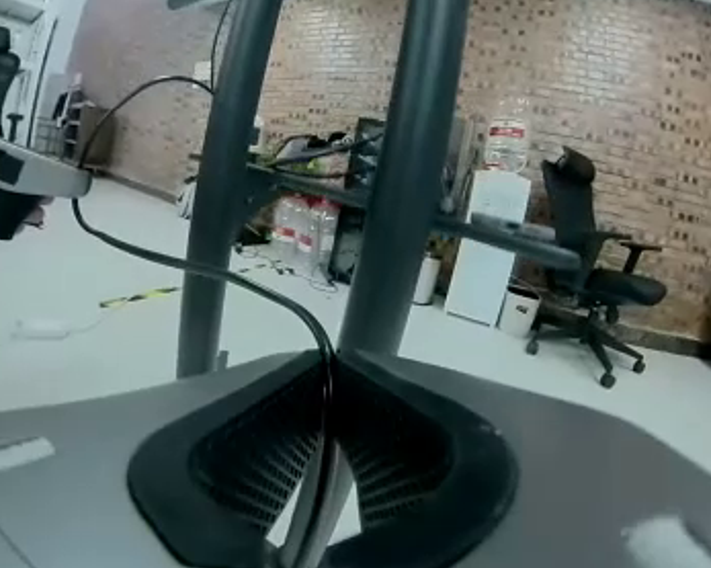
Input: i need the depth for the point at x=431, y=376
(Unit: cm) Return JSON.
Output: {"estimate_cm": 9.6}
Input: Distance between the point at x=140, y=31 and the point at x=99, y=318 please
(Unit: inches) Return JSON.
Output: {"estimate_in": 189.2}
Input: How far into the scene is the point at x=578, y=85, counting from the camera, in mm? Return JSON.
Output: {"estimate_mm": 1493}
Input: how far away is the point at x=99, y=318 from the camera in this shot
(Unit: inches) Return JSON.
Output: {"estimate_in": 35.9}
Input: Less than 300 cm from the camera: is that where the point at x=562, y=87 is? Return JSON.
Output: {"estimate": true}
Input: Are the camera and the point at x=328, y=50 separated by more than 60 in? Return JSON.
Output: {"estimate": true}
